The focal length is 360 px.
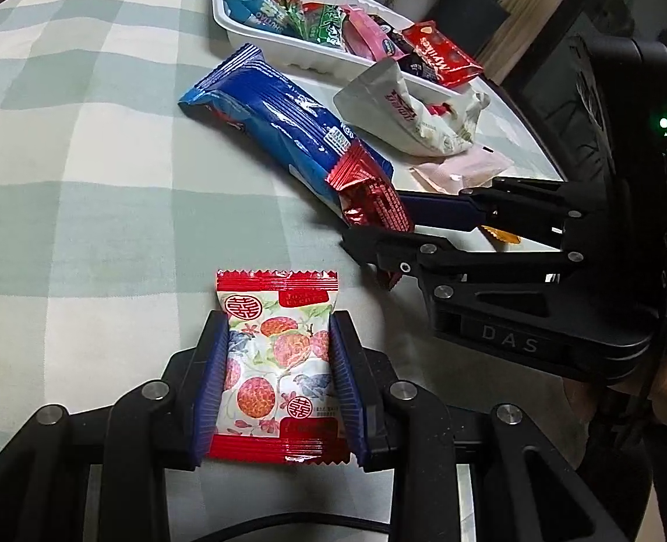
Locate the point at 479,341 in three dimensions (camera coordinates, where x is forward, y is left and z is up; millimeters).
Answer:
(109, -48, -24)

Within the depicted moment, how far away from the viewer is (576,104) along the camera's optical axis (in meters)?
2.185

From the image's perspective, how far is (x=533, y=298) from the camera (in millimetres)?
104

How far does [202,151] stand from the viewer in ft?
0.556

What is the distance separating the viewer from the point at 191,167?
0.162m

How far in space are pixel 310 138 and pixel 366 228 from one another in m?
0.054

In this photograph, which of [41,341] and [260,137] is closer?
[41,341]

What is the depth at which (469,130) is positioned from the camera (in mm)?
271

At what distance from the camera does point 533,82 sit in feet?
7.709

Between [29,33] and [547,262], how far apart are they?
13.67 inches

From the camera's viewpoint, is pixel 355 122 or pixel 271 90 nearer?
pixel 271 90

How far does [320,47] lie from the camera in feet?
0.782

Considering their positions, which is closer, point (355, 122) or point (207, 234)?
point (207, 234)

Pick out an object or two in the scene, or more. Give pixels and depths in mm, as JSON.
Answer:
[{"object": "white-and-red fruit-print candy packet", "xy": [276, 364], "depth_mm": 110}, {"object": "green-and-white checked tablecloth", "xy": [44, 184], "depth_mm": 119}]

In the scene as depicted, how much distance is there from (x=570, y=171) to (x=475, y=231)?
2760mm

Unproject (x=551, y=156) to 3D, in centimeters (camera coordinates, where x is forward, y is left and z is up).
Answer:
(222.7, -166.6, 78.2)

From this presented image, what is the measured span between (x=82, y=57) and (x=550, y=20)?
3076 mm

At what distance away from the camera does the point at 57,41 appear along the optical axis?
6.19 inches
